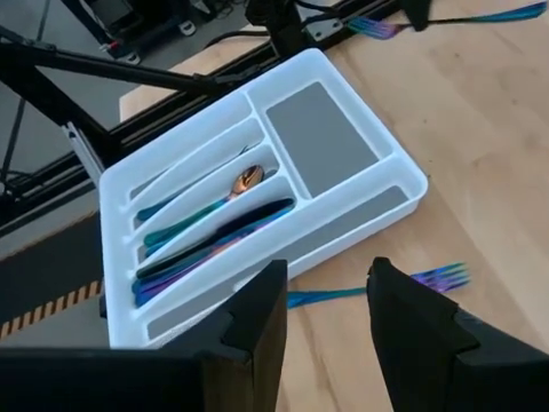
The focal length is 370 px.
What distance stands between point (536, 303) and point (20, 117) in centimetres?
344.1

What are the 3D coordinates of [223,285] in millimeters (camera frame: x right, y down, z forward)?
(-60, 95, 444)

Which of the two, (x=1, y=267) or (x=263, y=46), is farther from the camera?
(x=1, y=267)

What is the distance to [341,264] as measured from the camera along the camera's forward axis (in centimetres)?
41.0

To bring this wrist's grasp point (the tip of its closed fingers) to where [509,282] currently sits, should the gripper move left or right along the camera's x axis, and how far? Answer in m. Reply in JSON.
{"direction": "right", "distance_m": 0.204}

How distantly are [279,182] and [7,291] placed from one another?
2092mm

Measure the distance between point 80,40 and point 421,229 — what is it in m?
3.305

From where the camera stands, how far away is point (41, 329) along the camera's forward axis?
67.51 inches

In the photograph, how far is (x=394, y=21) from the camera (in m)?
0.575

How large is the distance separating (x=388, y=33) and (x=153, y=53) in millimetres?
2429

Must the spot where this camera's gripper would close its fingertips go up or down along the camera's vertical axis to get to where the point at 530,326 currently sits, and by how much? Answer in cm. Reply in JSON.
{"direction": "down", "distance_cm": 8.6}

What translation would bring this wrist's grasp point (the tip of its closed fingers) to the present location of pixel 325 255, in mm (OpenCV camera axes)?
(40, 35, 295)

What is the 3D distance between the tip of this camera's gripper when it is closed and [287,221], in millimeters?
305

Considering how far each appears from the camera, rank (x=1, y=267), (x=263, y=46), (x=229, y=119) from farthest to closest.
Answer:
1. (x=1, y=267)
2. (x=263, y=46)
3. (x=229, y=119)

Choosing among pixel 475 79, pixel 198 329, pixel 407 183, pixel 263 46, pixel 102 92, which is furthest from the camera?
pixel 102 92

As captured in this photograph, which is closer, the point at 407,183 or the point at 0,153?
the point at 407,183

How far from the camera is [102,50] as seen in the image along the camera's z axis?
8.783 feet

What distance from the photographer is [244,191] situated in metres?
0.478

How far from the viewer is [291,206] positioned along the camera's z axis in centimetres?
45.5

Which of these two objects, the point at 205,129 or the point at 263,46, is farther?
the point at 263,46

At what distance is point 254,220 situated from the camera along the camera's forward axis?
46.3cm

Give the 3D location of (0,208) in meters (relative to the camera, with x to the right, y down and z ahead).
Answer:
(-0.494, 0.005, 0.687)

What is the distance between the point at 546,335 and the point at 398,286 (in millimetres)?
313

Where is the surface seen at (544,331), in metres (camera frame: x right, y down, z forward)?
(0.233, 0.108, 0.305)

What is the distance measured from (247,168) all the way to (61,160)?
42.0 centimetres

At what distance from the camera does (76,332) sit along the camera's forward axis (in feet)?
5.326

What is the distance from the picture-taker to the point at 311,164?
19.21 inches
